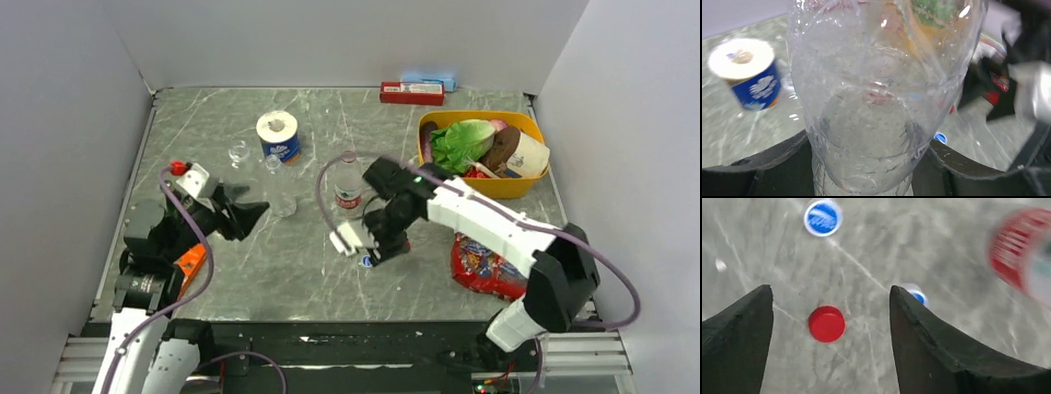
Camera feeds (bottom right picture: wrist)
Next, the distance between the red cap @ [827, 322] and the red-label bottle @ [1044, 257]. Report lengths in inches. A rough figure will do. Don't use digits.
Seven inches

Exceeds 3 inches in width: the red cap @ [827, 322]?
No

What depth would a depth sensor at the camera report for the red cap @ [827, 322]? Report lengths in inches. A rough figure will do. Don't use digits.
Thirteen inches

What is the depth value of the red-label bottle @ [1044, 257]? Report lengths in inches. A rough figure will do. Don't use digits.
Nine inches

